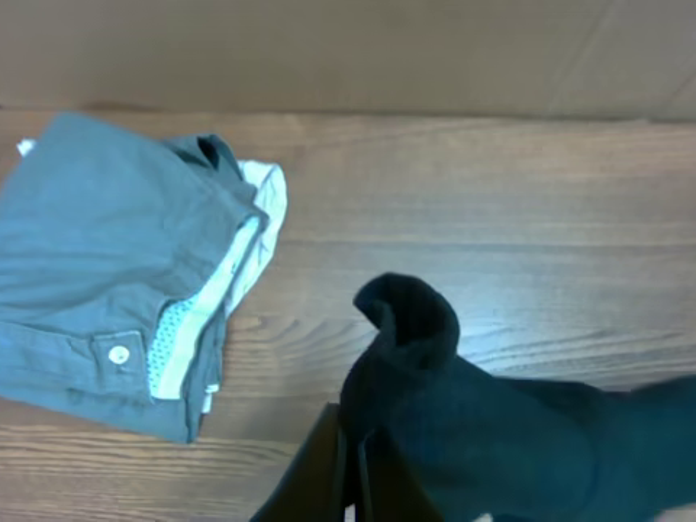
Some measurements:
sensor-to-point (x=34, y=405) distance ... 48.0cm
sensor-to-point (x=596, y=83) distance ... 50.7cm
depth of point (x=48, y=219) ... 44.3cm
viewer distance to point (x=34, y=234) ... 43.8cm
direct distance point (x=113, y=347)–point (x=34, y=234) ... 13.9cm
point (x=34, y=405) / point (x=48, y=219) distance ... 19.4cm
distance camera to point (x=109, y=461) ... 46.3cm
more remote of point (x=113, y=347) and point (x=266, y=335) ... Point (x=266, y=335)
